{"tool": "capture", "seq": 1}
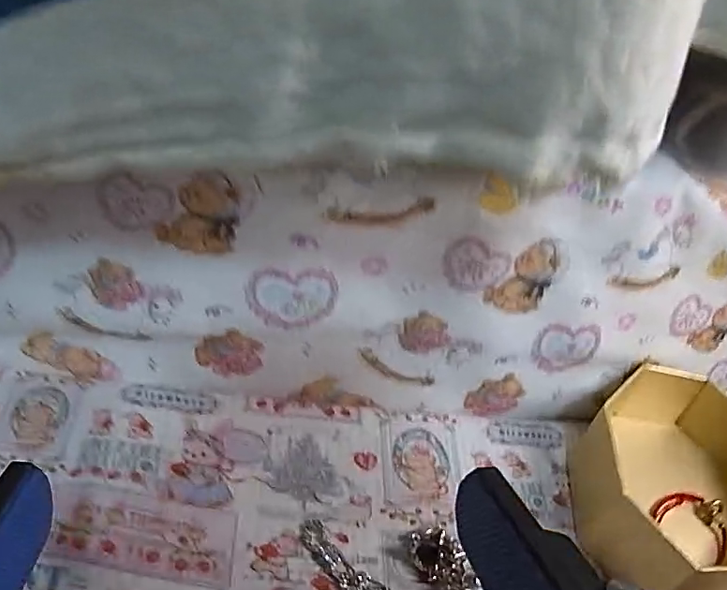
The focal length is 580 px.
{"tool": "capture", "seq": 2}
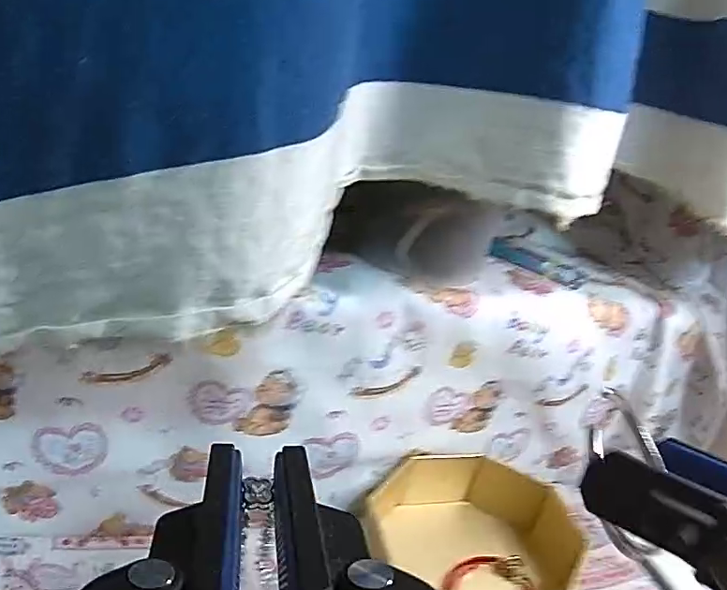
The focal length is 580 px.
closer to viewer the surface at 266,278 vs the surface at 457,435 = surface at 266,278
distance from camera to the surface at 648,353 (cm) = 38.4
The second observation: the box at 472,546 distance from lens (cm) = 31.7
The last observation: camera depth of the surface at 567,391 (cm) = 35.2
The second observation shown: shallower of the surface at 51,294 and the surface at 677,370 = surface at 51,294
